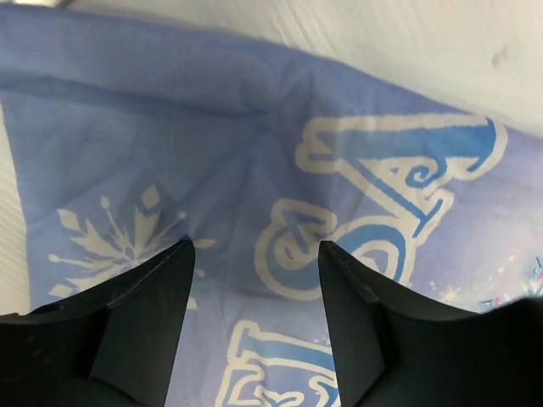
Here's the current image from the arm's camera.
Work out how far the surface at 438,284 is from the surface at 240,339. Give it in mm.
110 millimeters

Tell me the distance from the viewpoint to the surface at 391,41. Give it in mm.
119 millimeters

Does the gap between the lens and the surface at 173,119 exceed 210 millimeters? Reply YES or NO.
NO

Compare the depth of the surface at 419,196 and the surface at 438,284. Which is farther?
The surface at 438,284

